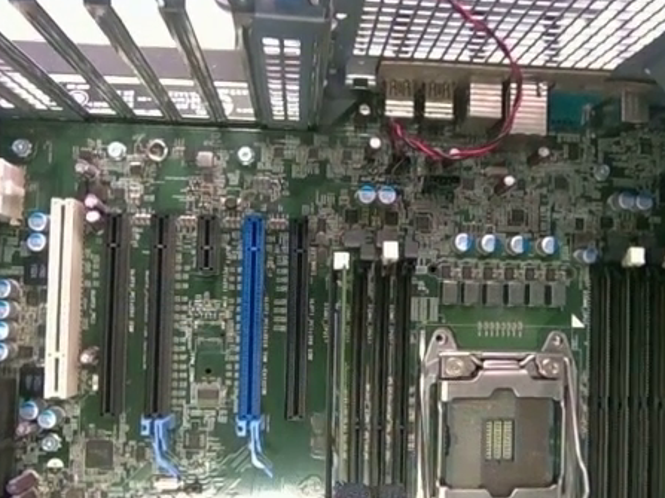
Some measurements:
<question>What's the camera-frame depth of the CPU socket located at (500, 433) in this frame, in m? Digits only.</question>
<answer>0.268</answer>
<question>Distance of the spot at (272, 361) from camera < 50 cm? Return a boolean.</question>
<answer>True</answer>
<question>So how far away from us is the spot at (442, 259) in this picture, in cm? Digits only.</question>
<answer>27.7</answer>
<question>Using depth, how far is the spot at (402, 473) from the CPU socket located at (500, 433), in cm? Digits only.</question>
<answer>5.0</answer>
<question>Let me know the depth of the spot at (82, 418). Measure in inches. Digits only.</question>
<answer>10.3</answer>
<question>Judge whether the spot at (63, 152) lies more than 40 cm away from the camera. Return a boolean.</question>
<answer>False</answer>
